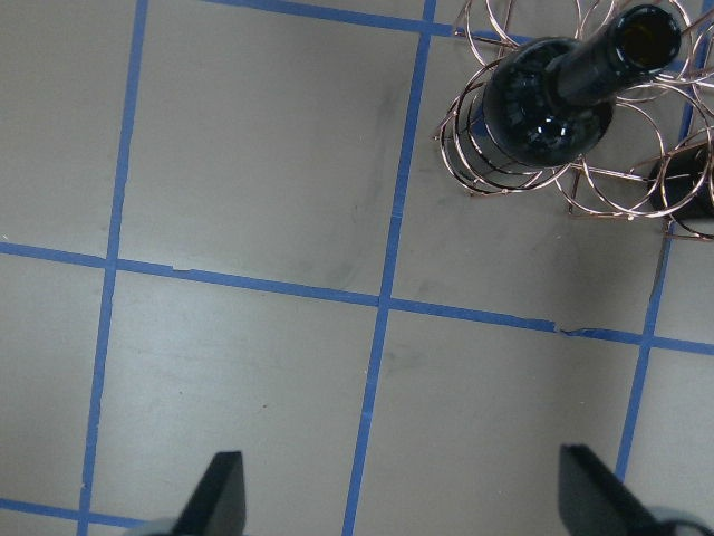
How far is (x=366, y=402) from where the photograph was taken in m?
0.467

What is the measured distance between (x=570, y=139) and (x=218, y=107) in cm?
29.7

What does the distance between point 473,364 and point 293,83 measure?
29.3 cm

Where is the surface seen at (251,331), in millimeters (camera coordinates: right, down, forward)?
(-100, 59, 461)

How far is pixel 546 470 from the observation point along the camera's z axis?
471 millimetres

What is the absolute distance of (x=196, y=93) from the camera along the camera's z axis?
44.4cm

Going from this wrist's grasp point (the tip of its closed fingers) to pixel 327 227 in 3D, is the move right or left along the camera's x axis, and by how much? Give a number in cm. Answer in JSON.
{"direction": "left", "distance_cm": 4.3}

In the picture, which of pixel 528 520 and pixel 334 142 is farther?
pixel 528 520

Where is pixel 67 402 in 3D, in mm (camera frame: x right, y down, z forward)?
(-270, 125, 468)

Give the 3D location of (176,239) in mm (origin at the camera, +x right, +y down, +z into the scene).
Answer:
(-165, -22, 455)

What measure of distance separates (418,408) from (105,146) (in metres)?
0.360

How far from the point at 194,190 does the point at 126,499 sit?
29.2 cm

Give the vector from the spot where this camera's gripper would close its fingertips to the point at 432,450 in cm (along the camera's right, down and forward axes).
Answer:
(5.2, 10.9, 31.0)

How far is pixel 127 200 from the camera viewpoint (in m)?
0.452

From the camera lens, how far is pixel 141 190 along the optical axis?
451 mm

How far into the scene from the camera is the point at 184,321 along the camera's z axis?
0.461m

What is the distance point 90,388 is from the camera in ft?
1.530

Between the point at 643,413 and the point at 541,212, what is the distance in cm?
20.6

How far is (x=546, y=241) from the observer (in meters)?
0.453

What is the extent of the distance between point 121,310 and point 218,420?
0.431ft

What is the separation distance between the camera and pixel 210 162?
44.9cm

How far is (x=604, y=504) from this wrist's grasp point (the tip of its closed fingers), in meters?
0.061

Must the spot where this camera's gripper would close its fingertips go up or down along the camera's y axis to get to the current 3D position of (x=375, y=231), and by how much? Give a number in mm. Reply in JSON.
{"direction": "up", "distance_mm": 89}
